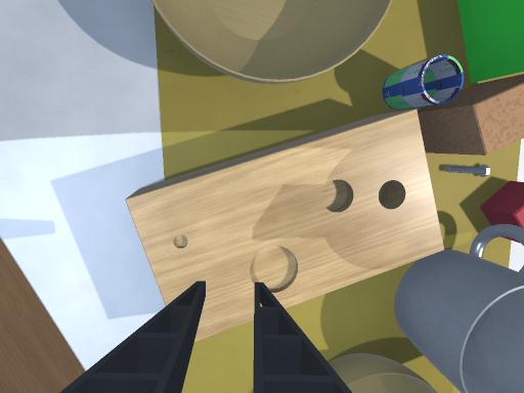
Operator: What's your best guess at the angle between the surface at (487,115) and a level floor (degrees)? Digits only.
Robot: 0
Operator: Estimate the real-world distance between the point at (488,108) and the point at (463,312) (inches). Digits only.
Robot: 5.3
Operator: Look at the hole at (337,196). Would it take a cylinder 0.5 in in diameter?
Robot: yes
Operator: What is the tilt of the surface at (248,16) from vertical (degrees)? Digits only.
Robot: 90
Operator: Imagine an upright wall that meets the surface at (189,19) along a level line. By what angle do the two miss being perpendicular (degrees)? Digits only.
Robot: 42
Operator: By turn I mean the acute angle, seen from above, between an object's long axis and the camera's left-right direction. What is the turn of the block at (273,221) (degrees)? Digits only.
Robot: 17
